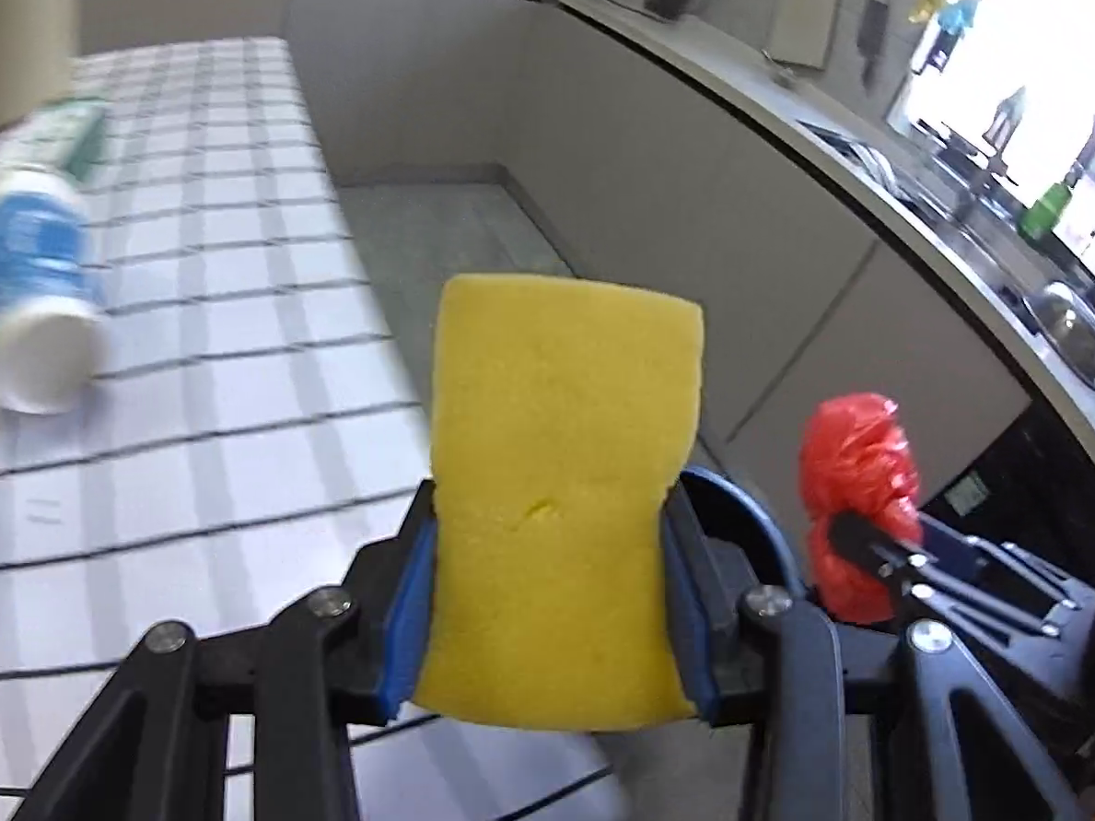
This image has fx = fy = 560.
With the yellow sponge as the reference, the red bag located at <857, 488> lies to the right in the picture.
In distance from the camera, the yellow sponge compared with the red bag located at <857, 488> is closer.
